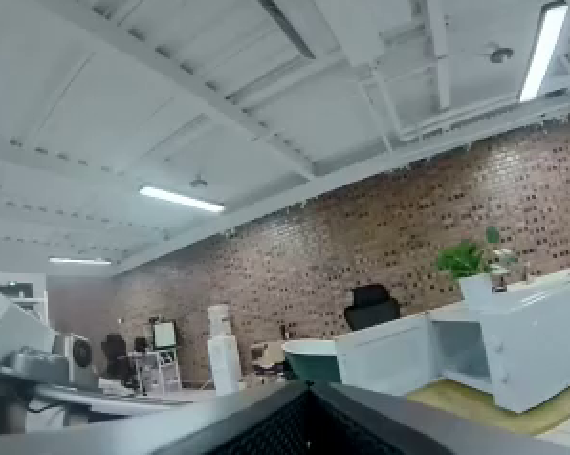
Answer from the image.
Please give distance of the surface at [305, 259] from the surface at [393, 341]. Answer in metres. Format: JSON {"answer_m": 2.93}
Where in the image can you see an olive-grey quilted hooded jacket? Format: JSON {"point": null}
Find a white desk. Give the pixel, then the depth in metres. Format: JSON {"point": [538, 337], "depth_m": 0.49}
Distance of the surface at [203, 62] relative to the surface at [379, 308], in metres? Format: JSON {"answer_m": 2.39}
